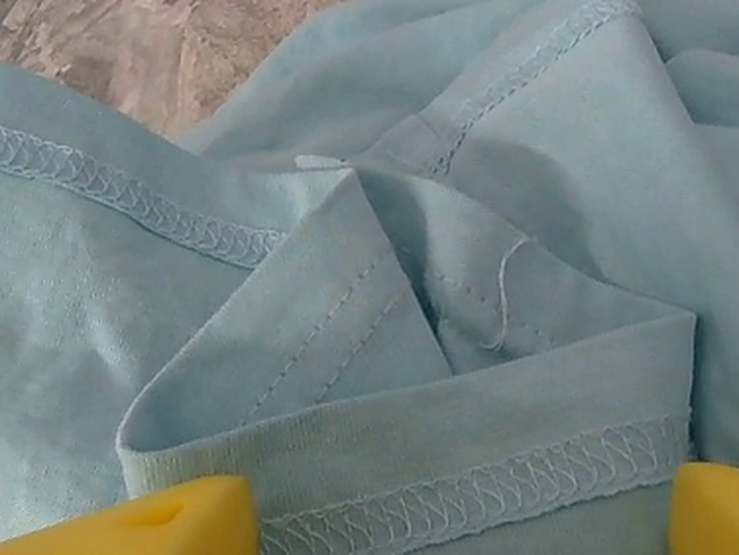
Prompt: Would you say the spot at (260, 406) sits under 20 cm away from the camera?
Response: yes

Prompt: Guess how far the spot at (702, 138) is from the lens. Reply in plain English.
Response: From the viewpoint of this photo, the spot at (702, 138) is 11.8 cm away.

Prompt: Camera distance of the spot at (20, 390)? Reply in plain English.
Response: The camera depth at the spot at (20, 390) is 11.4 cm.

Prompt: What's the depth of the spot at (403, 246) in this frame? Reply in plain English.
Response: The spot at (403, 246) lies at roughly 12.7 cm from the camera.

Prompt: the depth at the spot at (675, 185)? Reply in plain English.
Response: The camera depth at the spot at (675, 185) is 11.5 cm.

